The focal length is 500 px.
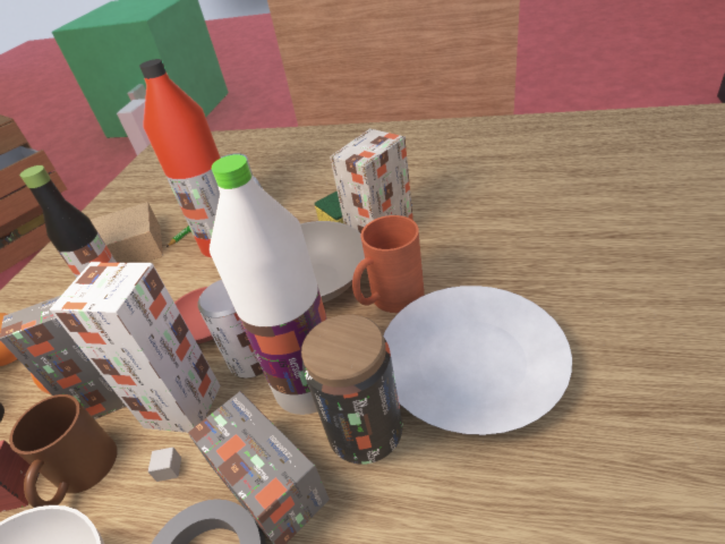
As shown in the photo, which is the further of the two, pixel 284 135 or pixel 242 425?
pixel 284 135

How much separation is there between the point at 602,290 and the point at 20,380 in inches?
31.96

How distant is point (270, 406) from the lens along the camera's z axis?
0.610 metres

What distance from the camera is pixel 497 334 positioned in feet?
2.086

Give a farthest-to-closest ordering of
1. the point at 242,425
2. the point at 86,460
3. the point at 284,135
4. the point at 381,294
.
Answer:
the point at 284,135 → the point at 381,294 → the point at 86,460 → the point at 242,425

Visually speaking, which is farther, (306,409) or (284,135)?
(284,135)

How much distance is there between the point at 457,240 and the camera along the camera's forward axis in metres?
0.794

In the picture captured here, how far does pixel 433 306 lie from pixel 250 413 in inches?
10.98

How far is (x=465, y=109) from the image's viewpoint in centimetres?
183.5

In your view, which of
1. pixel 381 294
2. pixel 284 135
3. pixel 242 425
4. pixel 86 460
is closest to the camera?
pixel 242 425

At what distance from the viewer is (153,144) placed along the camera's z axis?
72.8 cm

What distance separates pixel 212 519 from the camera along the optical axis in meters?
0.494

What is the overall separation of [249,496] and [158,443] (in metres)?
0.200

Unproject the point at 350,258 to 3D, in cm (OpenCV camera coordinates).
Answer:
(-1.8, -2.0, 77.3)

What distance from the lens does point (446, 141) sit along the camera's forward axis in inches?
41.02

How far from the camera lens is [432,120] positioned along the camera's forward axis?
112.2cm

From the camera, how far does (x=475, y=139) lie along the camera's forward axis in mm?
1028

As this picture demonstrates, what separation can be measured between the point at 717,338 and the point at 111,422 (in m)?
0.740

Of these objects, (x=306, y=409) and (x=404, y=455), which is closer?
(x=404, y=455)

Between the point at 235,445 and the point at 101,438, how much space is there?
7.28 inches

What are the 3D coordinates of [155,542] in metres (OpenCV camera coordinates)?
(-0.199, 0.260, 0.483)

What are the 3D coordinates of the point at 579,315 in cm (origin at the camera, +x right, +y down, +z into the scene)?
(27.9, 5.6, 64.5)

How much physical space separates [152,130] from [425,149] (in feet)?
1.761
